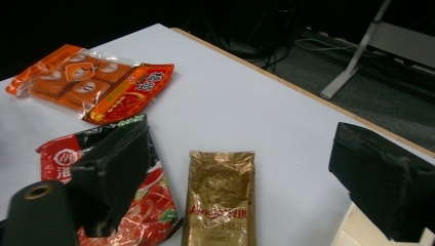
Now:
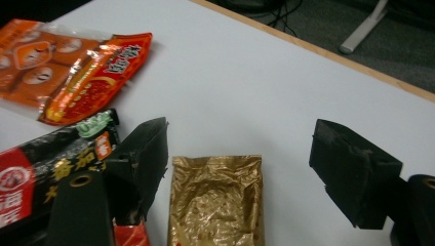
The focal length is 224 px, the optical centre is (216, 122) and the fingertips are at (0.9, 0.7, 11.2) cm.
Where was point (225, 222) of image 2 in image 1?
[228, 194]
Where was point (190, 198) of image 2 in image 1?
[202, 178]
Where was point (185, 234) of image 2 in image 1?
[199, 199]
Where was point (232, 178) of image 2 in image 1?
[233, 168]
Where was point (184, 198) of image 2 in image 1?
[198, 177]
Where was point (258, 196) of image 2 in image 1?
[251, 178]
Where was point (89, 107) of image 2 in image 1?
[125, 112]
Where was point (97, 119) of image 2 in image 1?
[134, 120]
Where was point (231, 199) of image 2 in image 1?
[232, 180]
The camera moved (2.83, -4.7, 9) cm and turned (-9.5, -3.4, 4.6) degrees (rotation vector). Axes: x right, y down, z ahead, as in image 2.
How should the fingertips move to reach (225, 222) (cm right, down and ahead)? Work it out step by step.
In image 1: (228, 194)
Lens distortion: small
Corrected for the turn = (228, 194) rotated by (9.5, 3.4, -4.6) degrees = (245, 153)
Parallax in y = 153 - 222 = -69 px
Pixels from centre = 153 - 122 = 31 px
Depth = (focal length · move down - pixels from centre · move ahead) / parallax = (224 · (-4.7) - 31 · 9) / (-69) = (-1052.8 - 279) / (-69) = -1331.8 / (-69) = 19.3 cm
Right of the camera = (x - centre x) · depth / focal length = (225 - 216) · 19.3 / 224 = 0.8 cm
Down from the camera = (y - centre y) · depth / focal length = (222 - 122) · 19.3 / 224 = 8.6 cm
Offset = (right, down, depth) - fingertips = (0.8, 8.6, 19.3) - (0.9, 0.7, 11.2) = (-0.1, 7.9, 8.1) cm
Is that point where the fingertips would close? no
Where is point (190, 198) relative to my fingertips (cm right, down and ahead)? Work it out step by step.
In image 1: (202, 178)
Lens distortion: small
Corrected for the turn = (202, 178) rotated by (9.5, 3.4, -4.6) degrees = (218, 140)
Parallax in y = 140 - 198 = -58 px
Pixels from centre = 140 - 122 = 18 px
Depth = (focal length · move down - pixels from centre · move ahead) / parallax = (224 · (-4.7) - 18 · 9) / (-58) = (-1052.8 - 162) / (-58) = -1214.8 / (-58) = 20.9 cm
Right of the camera = (x - centre x) · depth / focal length = (190 - 216) · 20.9 / 224 = -2.4 cm
Down from the camera = (y - centre y) · depth / focal length = (198 - 122) · 20.9 / 224 = 7.1 cm
Offset = (right, down, depth) - fingertips = (-2.4, 7.1, 20.9) - (0.9, 0.7, 11.2) = (-3.3, 6.4, 9.7) cm
Is that point where the fingertips would close? no
